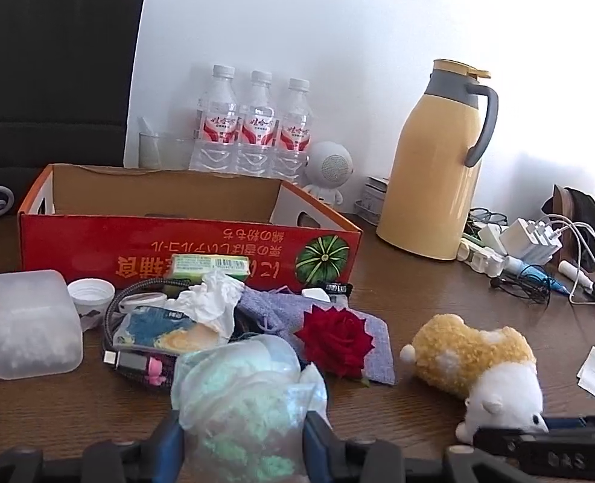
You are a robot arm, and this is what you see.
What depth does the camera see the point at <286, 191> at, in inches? 25.3 inches
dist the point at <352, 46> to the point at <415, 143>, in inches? 9.1 inches
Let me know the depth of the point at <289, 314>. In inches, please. 14.4 inches
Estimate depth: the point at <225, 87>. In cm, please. 67.4 centimetres
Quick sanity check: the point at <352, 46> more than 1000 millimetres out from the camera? no
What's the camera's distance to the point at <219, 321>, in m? 0.322 metres
